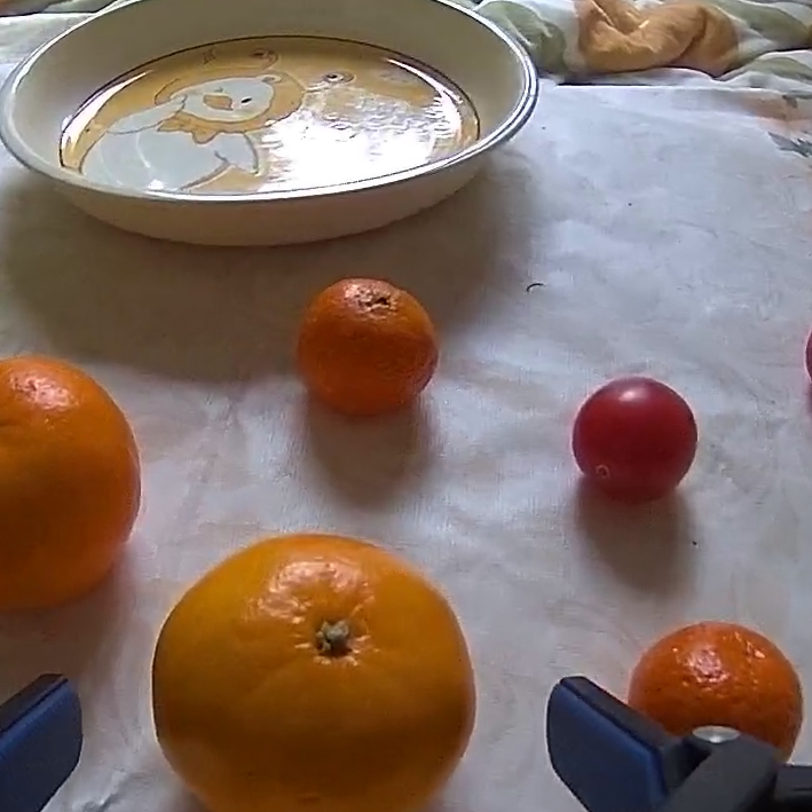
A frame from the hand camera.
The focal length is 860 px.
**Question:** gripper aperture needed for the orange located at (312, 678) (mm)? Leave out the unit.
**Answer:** 53

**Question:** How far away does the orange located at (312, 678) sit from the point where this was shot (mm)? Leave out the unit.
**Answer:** 129

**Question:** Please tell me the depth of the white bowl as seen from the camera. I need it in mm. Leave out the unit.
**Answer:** 316

